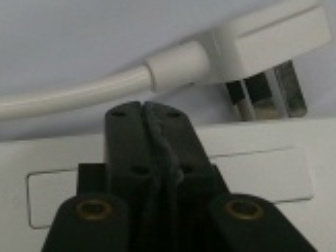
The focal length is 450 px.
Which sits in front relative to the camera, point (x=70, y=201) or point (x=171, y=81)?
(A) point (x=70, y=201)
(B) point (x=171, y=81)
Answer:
A
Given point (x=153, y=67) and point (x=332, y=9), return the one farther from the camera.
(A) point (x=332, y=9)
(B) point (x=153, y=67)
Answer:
A
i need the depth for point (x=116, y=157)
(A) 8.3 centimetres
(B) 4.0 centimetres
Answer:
A
